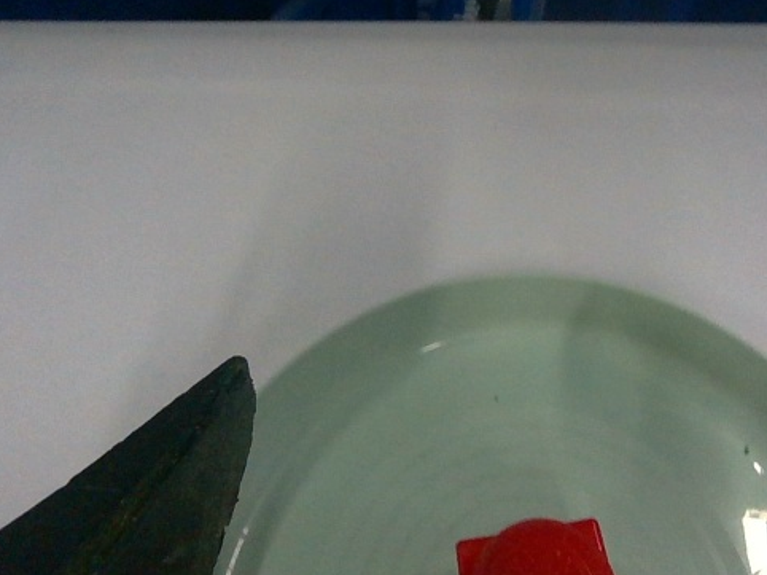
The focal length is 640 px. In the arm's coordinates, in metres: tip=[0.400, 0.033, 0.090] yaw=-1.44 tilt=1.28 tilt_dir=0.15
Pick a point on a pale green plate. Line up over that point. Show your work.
Pale green plate: at (478, 406)
Going straight down, the gripper lands at: (519, 565)
Error right in the picture ≈ -0.011 m
Error up in the picture ≈ 0.045 m
Picture right, in the arm's axes = (cos(yaw), sin(yaw)) = (cos(-1.44), sin(-1.44)) = (0.130, -0.991)
Picture up, in the arm's axes = (-sin(yaw), cos(yaw)) = (0.991, 0.130)
Move = error right × picture right + error up × picture up = -0.011 × (0.130, -0.991) + 0.045 × (0.991, 0.130) = (0.043, 0.017) m
Target = tip + move = (0.400, 0.033) + (0.043, 0.017) = (0.443, 0.050) m
Distance to move = √(0.043² + 0.017²) = 0.046 m
Already lined up (within 0.02 m)? 0.046 ≥ 0.02, so no
